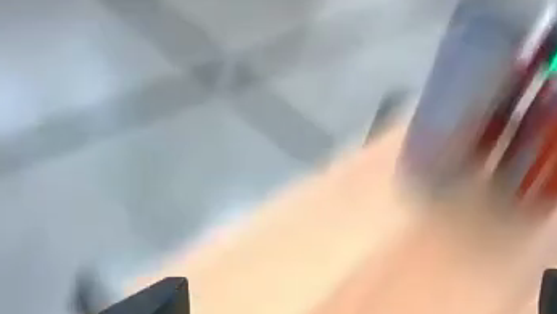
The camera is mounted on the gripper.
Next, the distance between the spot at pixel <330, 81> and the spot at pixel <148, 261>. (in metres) 1.2 m
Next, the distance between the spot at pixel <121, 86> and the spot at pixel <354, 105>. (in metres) 0.9 m
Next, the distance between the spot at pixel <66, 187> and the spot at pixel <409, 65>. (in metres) 1.6 m
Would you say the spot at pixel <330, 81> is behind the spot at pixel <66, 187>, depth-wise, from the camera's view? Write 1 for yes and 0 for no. 1
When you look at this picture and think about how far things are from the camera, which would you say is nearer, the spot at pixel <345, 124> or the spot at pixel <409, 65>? the spot at pixel <345, 124>
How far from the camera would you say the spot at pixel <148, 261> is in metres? 1.5 m
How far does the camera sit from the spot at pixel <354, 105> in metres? 2.2 m
